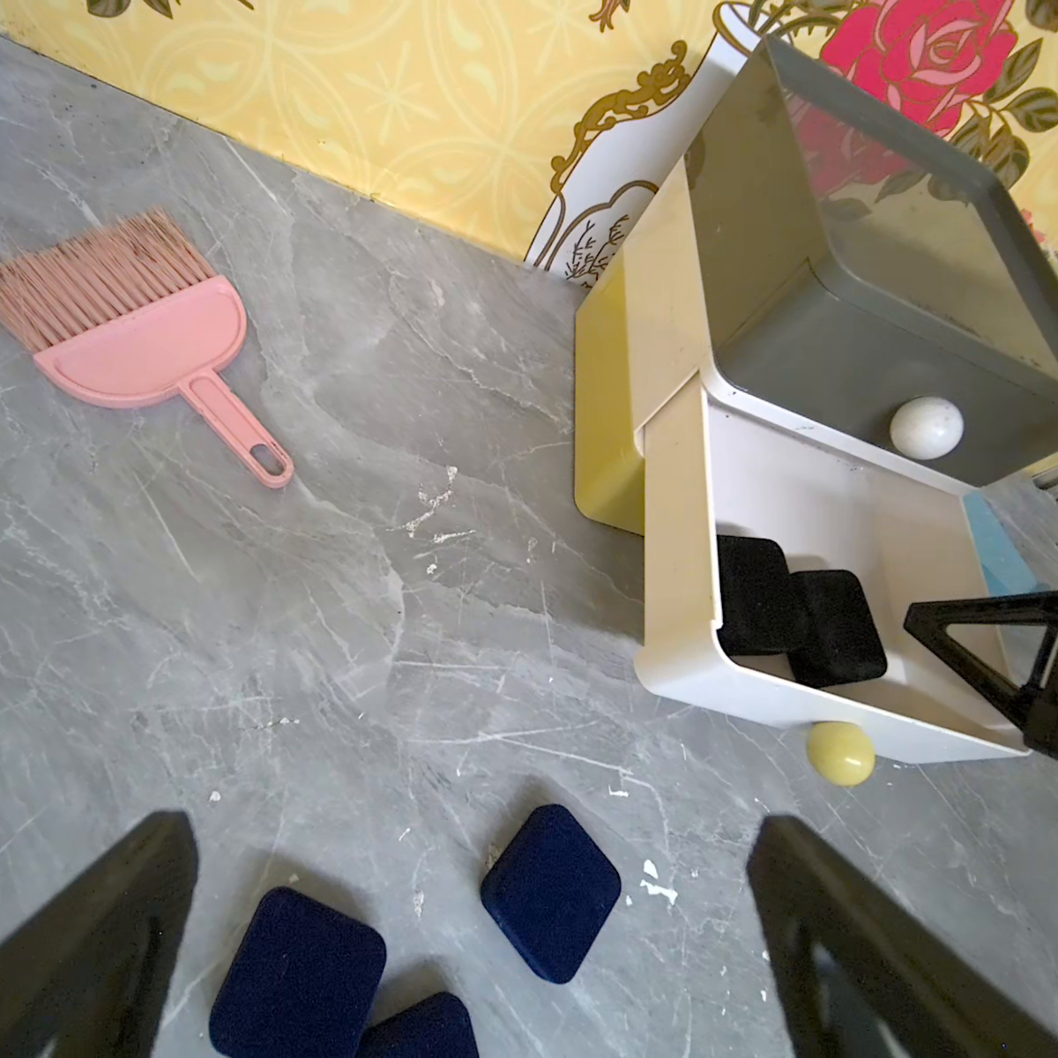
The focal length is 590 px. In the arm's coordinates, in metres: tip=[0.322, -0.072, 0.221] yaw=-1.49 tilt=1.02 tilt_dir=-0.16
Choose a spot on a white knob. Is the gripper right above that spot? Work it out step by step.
White knob: pixel (925, 420)
Spot straight below the gripper: (293, 859)
Gap right in the image ≈ 0.262 m
Gap up in the image ≈ 0.177 m
Image right, in the arm's axes = (cos(yaw), sin(yaw)) = (cos(-1.49), sin(-1.49)) = (0.081, -0.997)
Image up, in the arm's axes = (-sin(yaw), cos(yaw)) = (0.997, 0.081)
Move = gap right * image right + gap up * image up = 0.262 * (0.081, -0.997) + 0.177 * (0.997, 0.081) = (0.198, -0.247) m
New position = tip + move = (0.322, -0.072) + (0.198, -0.247) = (0.520, -0.319) m
Length of the move = sqrt(0.198^2 + (-0.247)^2) = 0.317 m
Lined up (within 0.02 m)? 0.317 >= 0.02, so no
